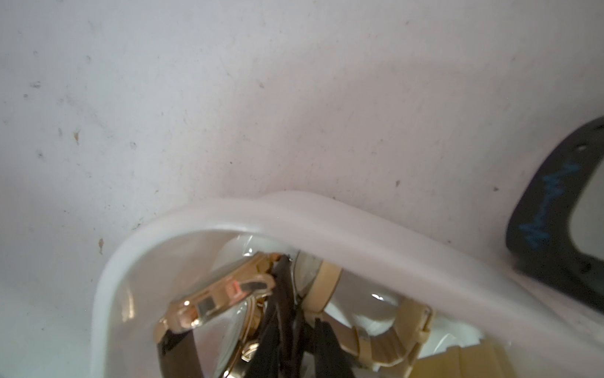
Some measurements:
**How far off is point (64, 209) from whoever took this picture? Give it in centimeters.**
about 15.6 cm

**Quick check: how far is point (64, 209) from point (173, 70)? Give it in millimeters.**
about 116 mm

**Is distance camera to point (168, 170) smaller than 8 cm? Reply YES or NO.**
NO

